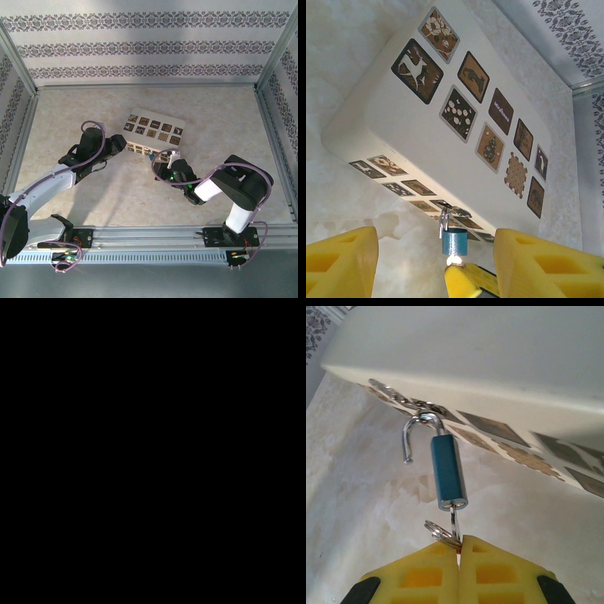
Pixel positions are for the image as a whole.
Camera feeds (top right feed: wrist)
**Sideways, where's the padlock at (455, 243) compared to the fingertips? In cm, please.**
1.9 centimetres to the right

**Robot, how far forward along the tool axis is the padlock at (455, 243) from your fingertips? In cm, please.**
10.2 centimetres

